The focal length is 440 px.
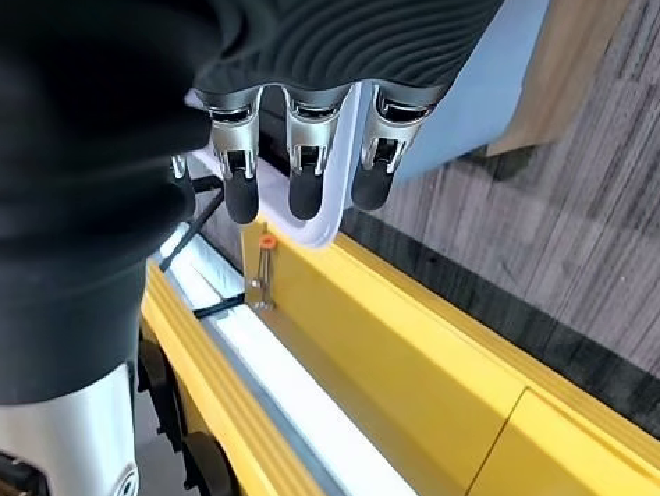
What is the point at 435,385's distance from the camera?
71.2 cm

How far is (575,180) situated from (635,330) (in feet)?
0.720

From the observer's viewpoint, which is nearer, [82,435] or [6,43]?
[6,43]

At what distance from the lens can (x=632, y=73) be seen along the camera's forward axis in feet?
1.798

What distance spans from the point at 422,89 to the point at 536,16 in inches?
16.36

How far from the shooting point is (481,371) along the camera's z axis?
63.3 cm

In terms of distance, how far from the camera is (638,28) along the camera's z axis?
531 millimetres

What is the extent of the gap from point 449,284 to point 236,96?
77.0cm

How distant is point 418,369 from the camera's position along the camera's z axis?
0.732 meters

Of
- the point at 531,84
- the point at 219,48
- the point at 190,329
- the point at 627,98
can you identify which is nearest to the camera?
the point at 219,48

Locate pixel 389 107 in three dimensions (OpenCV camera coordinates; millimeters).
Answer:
(17, -40, 133)

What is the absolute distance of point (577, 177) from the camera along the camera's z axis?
2.058 ft

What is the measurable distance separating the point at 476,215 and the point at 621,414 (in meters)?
0.361

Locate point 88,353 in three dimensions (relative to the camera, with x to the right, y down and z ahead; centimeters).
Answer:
(-3.4, 1.5, 5.7)

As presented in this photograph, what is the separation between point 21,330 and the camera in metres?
0.051

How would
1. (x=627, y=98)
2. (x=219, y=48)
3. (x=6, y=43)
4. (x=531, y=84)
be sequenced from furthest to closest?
1. (x=627, y=98)
2. (x=531, y=84)
3. (x=219, y=48)
4. (x=6, y=43)

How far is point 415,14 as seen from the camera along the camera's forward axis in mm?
78

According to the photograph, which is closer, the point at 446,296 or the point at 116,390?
the point at 116,390

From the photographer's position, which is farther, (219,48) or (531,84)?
(531,84)

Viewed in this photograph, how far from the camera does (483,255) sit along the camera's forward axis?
0.771 m

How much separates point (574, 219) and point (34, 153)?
0.705m

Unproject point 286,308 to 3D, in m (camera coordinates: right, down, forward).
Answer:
(-0.103, 0.142, 1.016)

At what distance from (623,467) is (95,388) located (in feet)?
2.058
